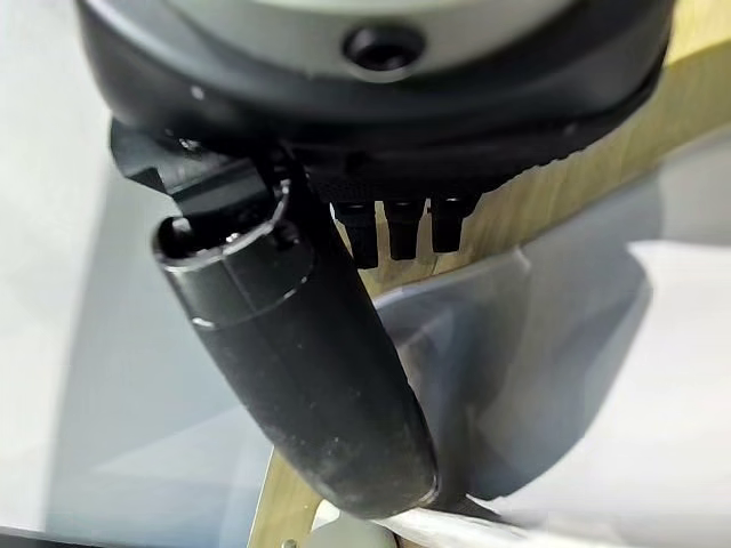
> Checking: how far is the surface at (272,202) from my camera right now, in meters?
approximately 0.059 m
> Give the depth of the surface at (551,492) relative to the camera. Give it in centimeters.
approximately 12.8 cm
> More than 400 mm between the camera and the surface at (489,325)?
nope
